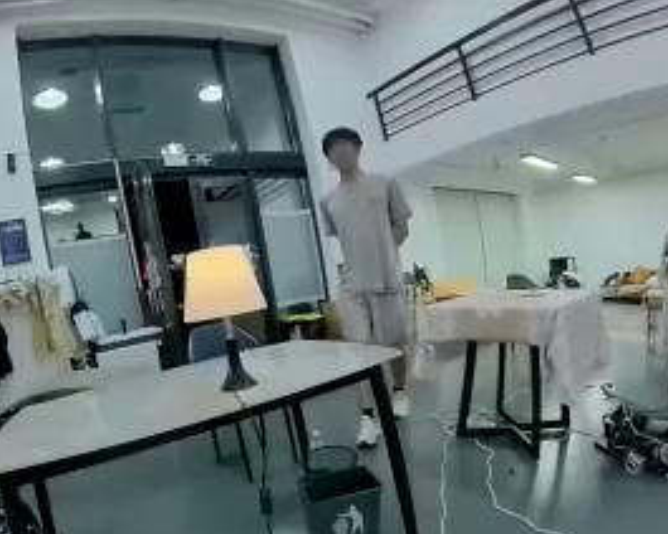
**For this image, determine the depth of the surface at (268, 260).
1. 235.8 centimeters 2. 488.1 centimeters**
2.

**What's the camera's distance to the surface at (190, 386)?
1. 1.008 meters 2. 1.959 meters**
1.

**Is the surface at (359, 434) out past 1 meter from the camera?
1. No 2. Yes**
2.

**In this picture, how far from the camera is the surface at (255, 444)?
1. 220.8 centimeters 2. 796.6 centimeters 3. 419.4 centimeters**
1.

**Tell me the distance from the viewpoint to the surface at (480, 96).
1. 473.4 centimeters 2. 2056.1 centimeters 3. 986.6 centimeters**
1.

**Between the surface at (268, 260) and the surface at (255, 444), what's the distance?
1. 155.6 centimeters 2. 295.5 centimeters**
2.

